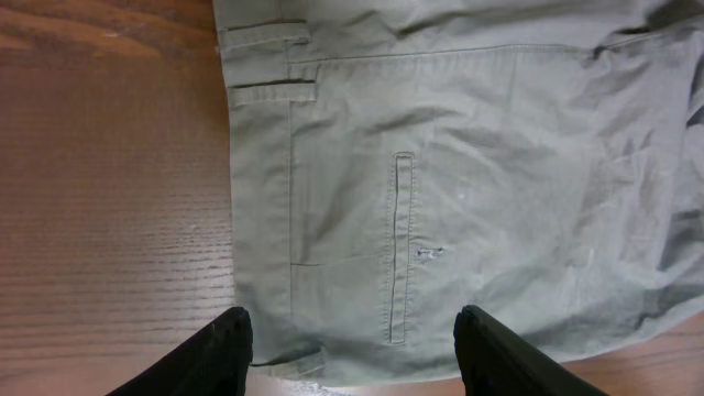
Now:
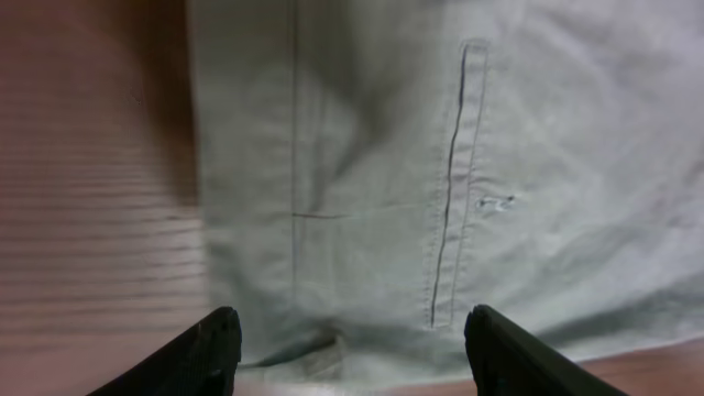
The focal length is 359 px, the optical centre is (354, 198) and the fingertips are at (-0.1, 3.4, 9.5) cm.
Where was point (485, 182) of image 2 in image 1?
[420, 239]
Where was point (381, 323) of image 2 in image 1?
[352, 339]
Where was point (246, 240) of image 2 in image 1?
[261, 280]
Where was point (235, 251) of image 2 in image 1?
[254, 288]
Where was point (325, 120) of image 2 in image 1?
[309, 204]
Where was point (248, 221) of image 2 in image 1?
[261, 268]
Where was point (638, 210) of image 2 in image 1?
[541, 255]
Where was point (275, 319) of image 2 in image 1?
[279, 333]
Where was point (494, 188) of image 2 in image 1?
[427, 243]
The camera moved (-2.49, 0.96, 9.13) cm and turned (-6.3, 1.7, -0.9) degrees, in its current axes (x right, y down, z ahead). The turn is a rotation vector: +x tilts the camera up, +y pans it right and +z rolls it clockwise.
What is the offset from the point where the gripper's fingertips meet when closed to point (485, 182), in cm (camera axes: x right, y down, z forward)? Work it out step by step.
Match in image 1: (420, 239)
Lens distortion: small
With the camera's turn undone = (420, 239) rotated by (6.3, -1.7, 0.9) degrees = (408, 200)
Parallax in x = 408 - 485 = -77 px
Pixels from centre = 408 - 354 = 54 px
Depth = (focal length * move right - pixels from centre * move ahead) / parallax = (359 * (-2.49) - 54 * 9.13) / (-77) = (-893.91 - 493.02) / (-77) = -1386.93 / (-77) = 18.0 cm
Right of the camera = (x - centre x) * depth / focal length = (485 - 354) * 18.0 / 359 = 6.6 cm
Down from the camera = (y - centre y) * depth / focal length = (182 - 198) * 18.0 / 359 = -0.8 cm
Offset = (right, down, depth) - fingertips = (6.6, -0.8, 18.0) - (-0.1, 3.4, 9.5) = (6.7, -4.2, 8.5) cm
Is that point where the fingertips would close? no
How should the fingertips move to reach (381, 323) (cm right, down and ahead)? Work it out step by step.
Match in image 1: (352, 339)
Lens distortion: small
With the camera's turn undone = (352, 339) rotated by (6.3, -1.7, 0.9) degrees = (340, 295)
Parallax in x = 340 - 381 = -41 px
Pixels from centre = 340 - 354 = -14 px
Depth = (focal length * move right - pixels from centre * move ahead) / parallax = (359 * (-2.49) - (-14) * 9.13) / (-41) = (-893.91 - (-127.82)) / (-41) = -766.09 / (-41) = 18.7 cm
Right of the camera = (x - centre x) * depth / focal length = (381 - 354) * 18.7 / 359 = 1.4 cm
Down from the camera = (y - centre y) * depth / focal length = (323 - 198) * 18.7 / 359 = 6.5 cm
Offset = (right, down, depth) - fingertips = (1.4, 6.5, 18.7) - (-0.1, 3.4, 9.5) = (1.5, 3.1, 9.2) cm
Is that point where the fingertips would close? no
